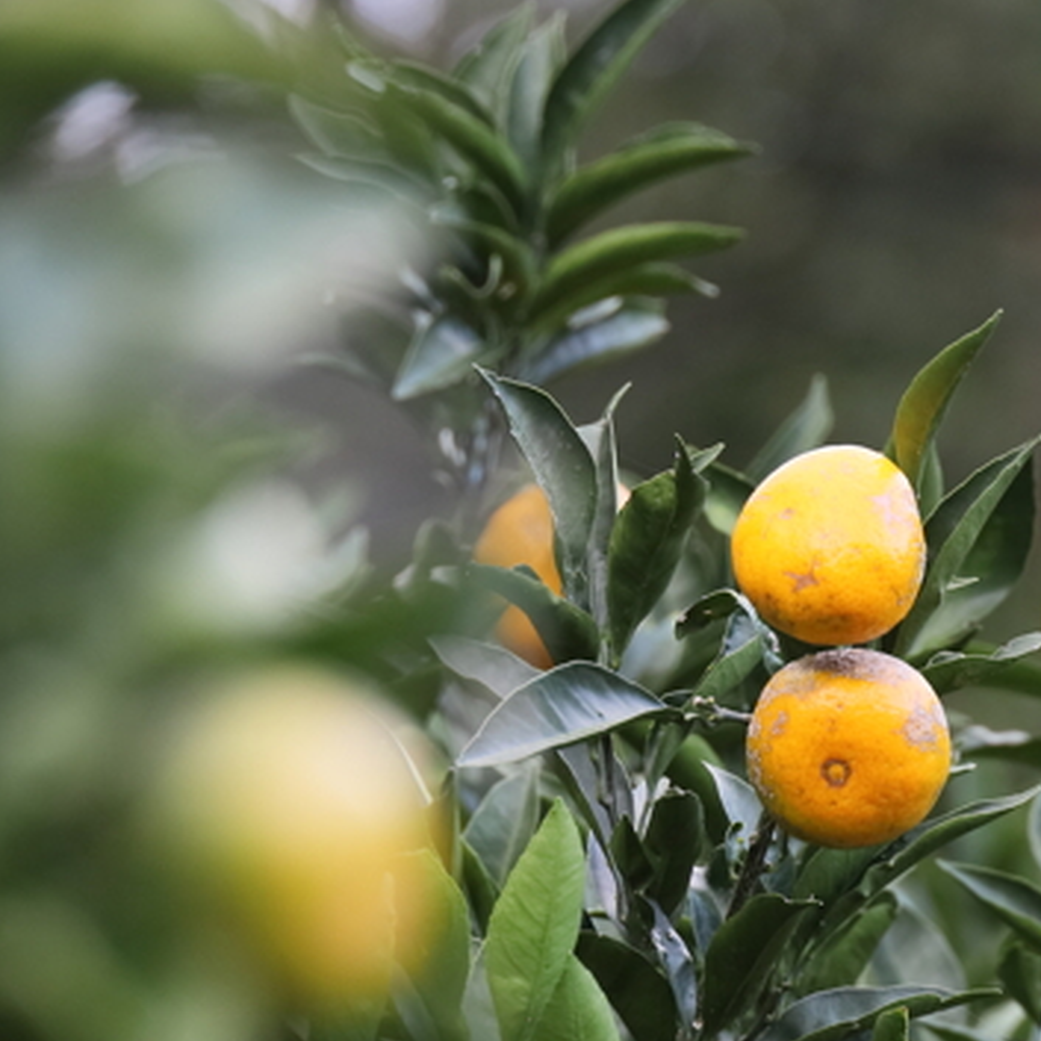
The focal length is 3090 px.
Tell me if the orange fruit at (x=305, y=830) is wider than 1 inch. Yes.
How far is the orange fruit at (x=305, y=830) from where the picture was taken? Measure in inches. The depth is 20.8 inches.
